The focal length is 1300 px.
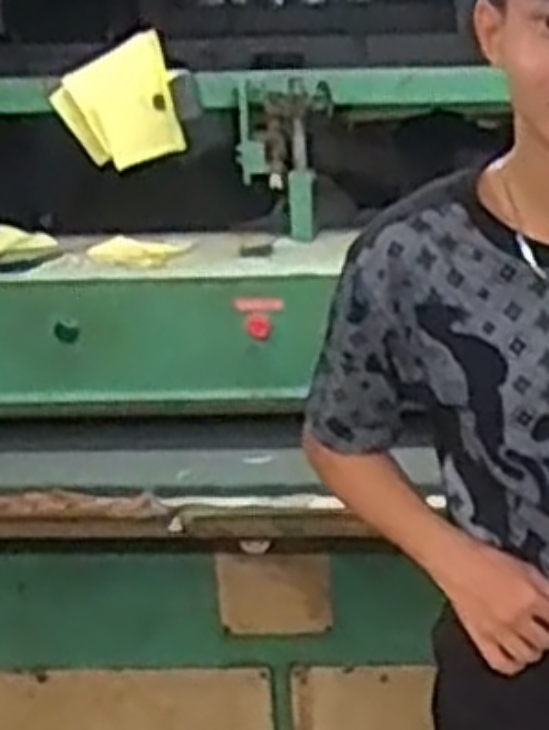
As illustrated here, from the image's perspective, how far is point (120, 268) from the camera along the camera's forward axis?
7.235 ft

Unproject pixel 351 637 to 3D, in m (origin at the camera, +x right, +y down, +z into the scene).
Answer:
(0.138, 0.493, 2.330)

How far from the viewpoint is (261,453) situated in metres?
2.174

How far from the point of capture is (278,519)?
2.002 metres

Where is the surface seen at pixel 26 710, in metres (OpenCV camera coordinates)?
(-0.460, 0.644, 2.438)

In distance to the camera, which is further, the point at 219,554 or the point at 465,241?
the point at 219,554

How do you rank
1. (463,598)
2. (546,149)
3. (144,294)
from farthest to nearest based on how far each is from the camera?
(144,294)
(463,598)
(546,149)

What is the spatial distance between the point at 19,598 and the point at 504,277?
4.544ft

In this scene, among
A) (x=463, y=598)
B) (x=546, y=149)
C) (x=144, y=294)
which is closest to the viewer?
(x=546, y=149)

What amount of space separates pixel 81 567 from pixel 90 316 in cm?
44.5

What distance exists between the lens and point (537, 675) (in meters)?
1.358

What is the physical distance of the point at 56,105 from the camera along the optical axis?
2393 mm

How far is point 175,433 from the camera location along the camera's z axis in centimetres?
227.8

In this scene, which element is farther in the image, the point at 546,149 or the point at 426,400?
the point at 426,400

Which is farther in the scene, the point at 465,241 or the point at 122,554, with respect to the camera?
the point at 122,554

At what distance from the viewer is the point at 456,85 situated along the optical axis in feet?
8.017

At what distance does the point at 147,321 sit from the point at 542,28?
1.218 metres

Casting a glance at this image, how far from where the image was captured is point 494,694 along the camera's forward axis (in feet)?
4.794

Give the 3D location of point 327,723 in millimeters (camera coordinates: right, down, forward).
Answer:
(96, 665, 2375)

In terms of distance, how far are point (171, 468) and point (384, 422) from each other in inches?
36.61

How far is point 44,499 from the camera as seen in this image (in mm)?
2009

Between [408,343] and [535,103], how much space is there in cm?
29.2

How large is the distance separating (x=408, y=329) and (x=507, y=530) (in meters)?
0.229
